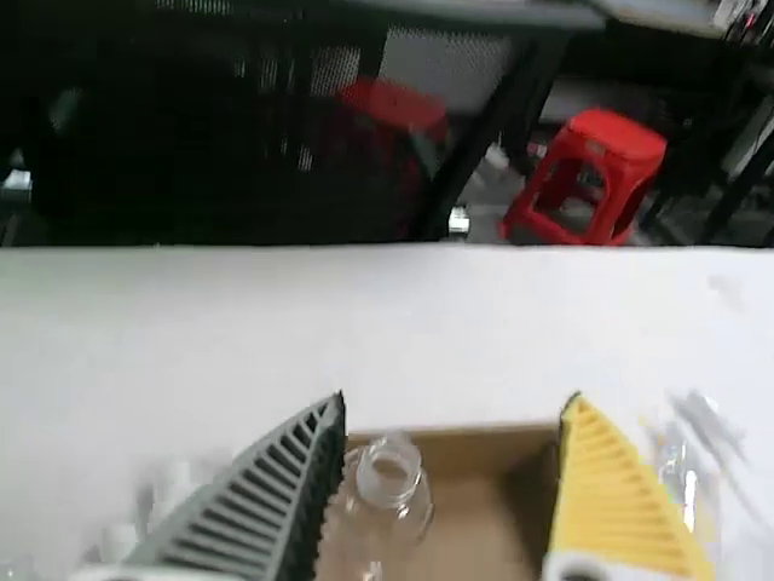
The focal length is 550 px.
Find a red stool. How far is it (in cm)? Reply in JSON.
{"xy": [602, 139], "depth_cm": 154.2}
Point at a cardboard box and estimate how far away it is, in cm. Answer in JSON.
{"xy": [492, 475], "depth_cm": 29.7}
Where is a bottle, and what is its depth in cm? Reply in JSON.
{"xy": [380, 511], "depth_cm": 26.9}
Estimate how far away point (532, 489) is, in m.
0.301
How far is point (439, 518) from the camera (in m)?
0.276
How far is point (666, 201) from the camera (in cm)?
216.6
